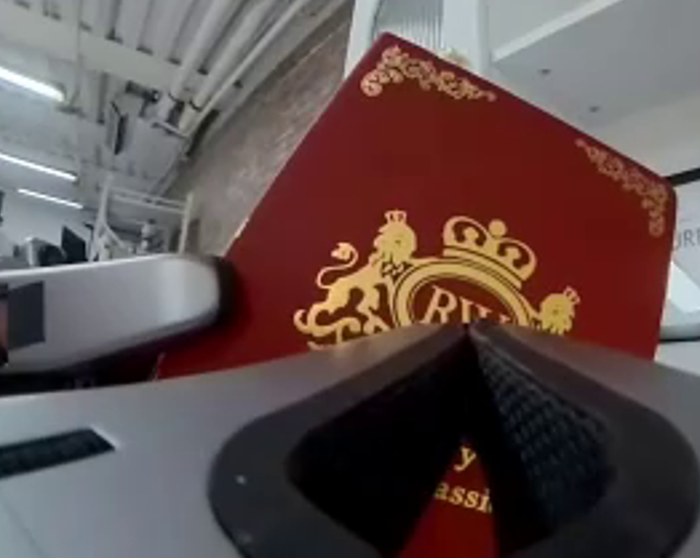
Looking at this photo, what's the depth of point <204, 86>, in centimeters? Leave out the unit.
236.4
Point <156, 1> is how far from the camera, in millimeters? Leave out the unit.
2114
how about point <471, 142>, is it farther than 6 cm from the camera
yes
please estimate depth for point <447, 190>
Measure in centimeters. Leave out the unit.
13.7
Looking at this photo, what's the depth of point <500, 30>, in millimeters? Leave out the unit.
367
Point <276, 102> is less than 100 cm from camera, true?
no
